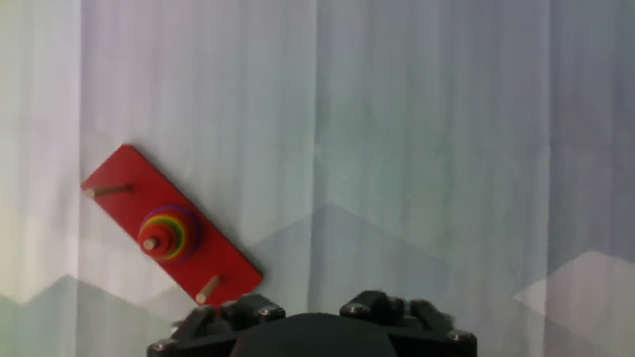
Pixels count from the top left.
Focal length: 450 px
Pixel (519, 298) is 0.00 meters above the table.
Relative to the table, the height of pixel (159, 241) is 0.06 meters.
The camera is 0.43 meters above the table.
